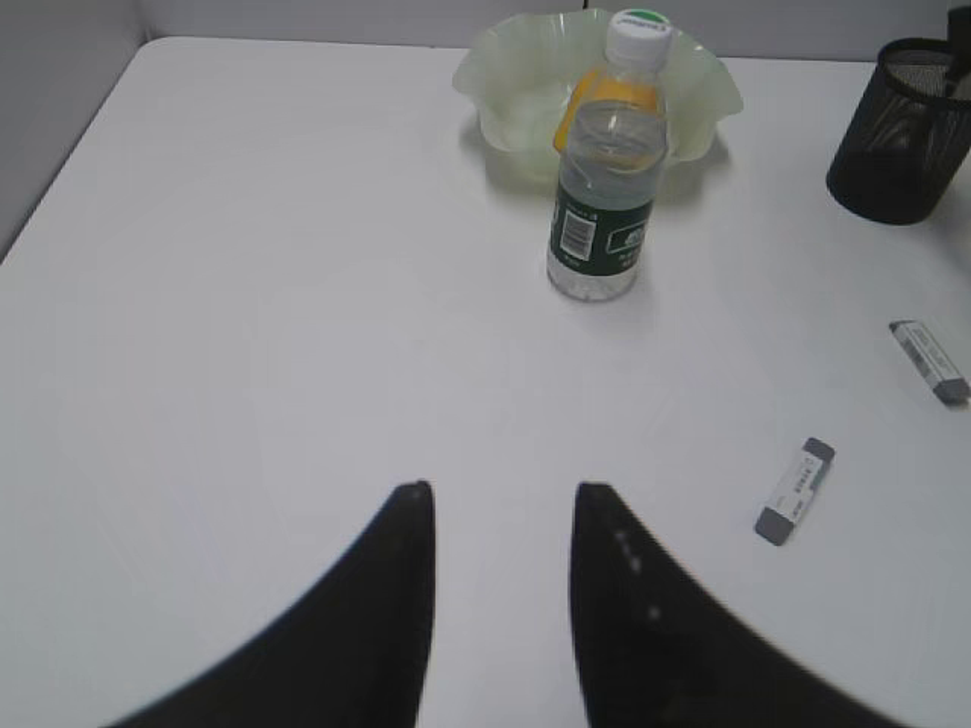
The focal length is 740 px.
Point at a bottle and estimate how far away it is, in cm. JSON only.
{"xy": [615, 125], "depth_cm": 39.5}
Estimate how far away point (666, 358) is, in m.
0.447
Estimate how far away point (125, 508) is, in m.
0.372
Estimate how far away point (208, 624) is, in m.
0.337
